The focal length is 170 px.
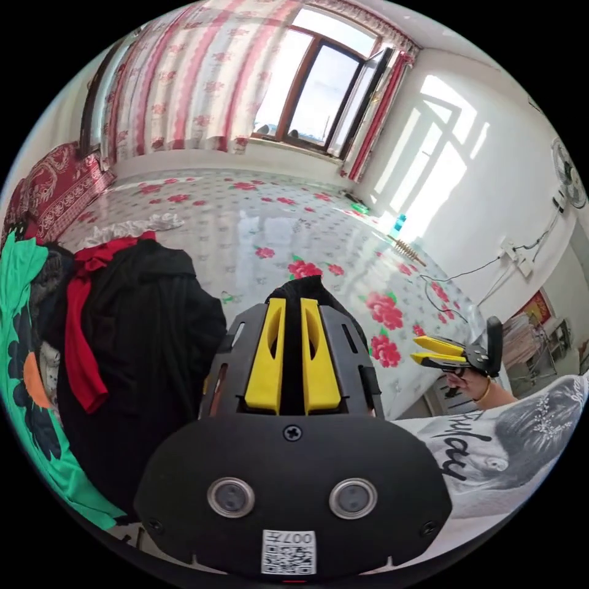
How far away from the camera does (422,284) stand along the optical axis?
3.505ft

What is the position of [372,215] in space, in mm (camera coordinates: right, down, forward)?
(879, -979, 1790)

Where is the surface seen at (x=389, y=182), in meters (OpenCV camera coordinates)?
(1.062, -1.335, 1.549)

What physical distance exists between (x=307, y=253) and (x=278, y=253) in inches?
5.94

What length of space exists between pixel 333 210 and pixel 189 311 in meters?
1.491

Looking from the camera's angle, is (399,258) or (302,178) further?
(302,178)

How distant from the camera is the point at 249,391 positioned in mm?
64

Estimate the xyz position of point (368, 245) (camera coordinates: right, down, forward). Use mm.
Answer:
(518, -393, 1168)

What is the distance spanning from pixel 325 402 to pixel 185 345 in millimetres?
370

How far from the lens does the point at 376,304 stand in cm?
75.6

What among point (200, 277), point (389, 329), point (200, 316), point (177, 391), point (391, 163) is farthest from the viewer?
point (391, 163)

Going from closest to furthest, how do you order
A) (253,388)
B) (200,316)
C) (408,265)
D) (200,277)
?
(253,388)
(200,316)
(200,277)
(408,265)

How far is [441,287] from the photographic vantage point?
1.193 meters

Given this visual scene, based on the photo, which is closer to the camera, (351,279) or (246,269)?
(246,269)

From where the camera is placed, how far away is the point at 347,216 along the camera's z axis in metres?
1.463

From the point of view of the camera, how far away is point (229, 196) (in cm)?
107.5

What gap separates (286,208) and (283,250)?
560 mm

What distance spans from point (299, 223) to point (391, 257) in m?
0.735

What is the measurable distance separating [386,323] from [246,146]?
1.927 meters

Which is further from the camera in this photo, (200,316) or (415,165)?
(415,165)

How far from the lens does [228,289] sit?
0.570m

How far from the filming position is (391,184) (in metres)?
1.549

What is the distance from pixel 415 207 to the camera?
138.7 cm
